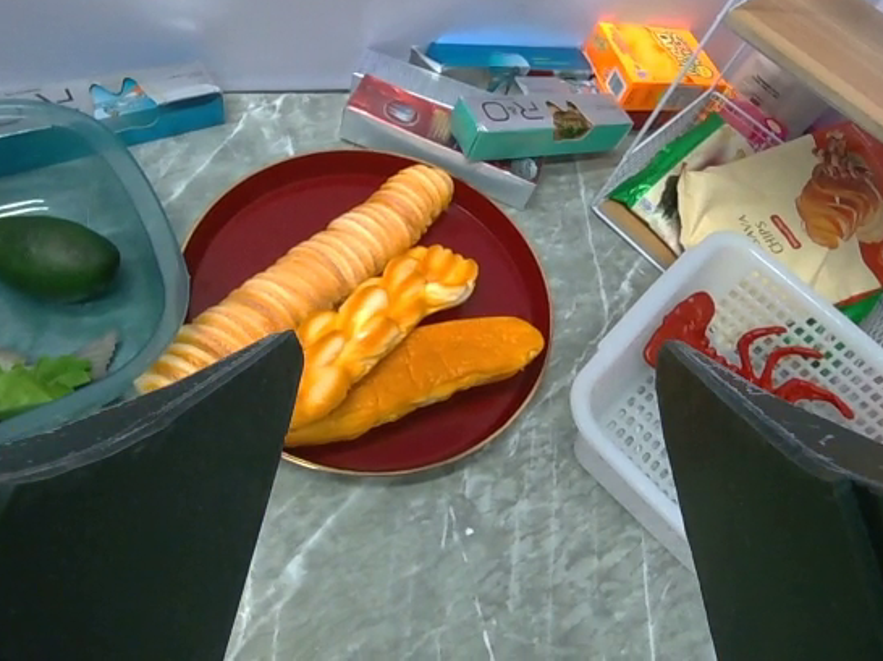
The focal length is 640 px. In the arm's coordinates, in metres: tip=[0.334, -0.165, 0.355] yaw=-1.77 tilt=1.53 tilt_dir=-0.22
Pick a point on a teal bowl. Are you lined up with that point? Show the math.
Teal bowl: at (131, 257)
Spot straight below the gripper: (332, 602)
Gap right in the picture ≈ -0.189 m
Gap up in the picture ≈ 0.221 m
Picture right, in the arm's axes = (cos(yaw), sin(yaw)) = (cos(-1.77), sin(-1.77)) = (-0.198, -0.980)
Picture up, in the arm's axes = (-sin(yaw), cos(yaw)) = (0.980, -0.198)
Move = gap right × picture right + gap up × picture up = -0.189 × (-0.198, -0.980) + 0.221 × (0.980, -0.198) = (0.254, 0.141) m
New position = tip + move = (0.334, -0.165) + (0.254, 0.141) = (0.588, -0.024) m
Distance to move = √(0.254² + 0.141²) = 0.291 m
Lined up (within 0.02 m)? 0.291 ≥ 0.02, so no
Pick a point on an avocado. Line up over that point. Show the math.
Avocado: at (47, 254)
Spot straight below the gripper: (332, 602)
Gap right in the picture ≈ -0.228 m
Gap up in the picture ≈ 0.190 m
Picture right, in the arm's axes = (cos(yaw), sin(yaw)) = (cos(-1.77), sin(-1.77)) = (-0.198, -0.980)
Picture up, in the arm's axes = (-sin(yaw), cos(yaw)) = (0.980, -0.198)
Move = gap right × picture right + gap up × picture up = -0.228 × (-0.198, -0.980) + 0.190 × (0.980, -0.198) = (0.231, 0.186) m
New position = tip + move = (0.334, -0.165) + (0.231, 0.186) = (0.565, 0.021) m
Distance to move = √(0.231² + 0.186²) = 0.297 m
Lined up to begin with (within 0.02 m)? 0.297 ≥ 0.02, so no
